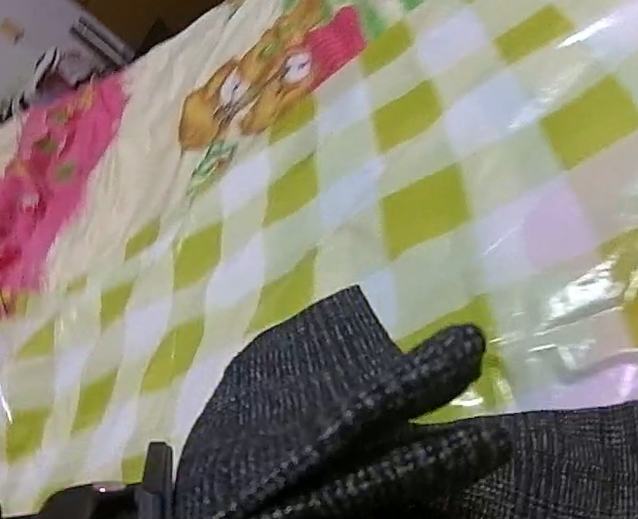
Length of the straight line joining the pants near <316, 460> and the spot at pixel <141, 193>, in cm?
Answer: 75 cm.
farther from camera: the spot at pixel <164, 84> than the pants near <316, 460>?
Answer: Yep.
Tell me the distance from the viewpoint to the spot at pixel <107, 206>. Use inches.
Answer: 32 in.
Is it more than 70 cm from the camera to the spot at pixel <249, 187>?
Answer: Nope.
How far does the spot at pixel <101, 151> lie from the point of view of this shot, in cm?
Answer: 105 cm.
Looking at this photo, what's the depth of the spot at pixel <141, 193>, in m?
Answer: 0.79 m.
